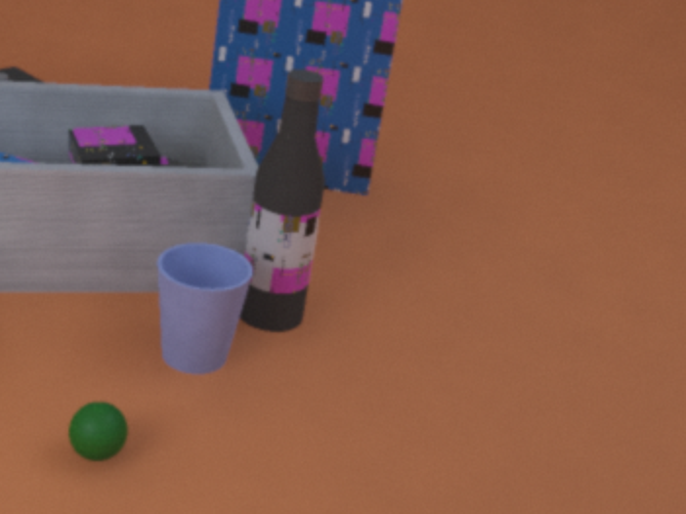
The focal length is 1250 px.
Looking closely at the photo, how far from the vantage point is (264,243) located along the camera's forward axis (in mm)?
1071

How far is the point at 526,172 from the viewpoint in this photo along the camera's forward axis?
4.972 ft

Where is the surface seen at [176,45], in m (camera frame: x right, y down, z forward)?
(-0.233, -0.295, 1.727)

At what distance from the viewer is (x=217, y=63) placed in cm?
132.0

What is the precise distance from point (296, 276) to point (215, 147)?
0.709 feet

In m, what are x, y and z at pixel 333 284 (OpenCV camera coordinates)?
(-0.010, 0.026, 1.201)

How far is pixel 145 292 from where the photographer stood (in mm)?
1135

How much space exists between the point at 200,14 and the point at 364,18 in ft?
2.073

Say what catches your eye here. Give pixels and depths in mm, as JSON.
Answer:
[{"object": "cup", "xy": [200, 311], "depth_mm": 995}]

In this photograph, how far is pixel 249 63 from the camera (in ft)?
4.327

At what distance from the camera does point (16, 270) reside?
3.577 ft

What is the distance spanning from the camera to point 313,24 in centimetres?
129.7

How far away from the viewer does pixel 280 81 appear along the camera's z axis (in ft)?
4.354
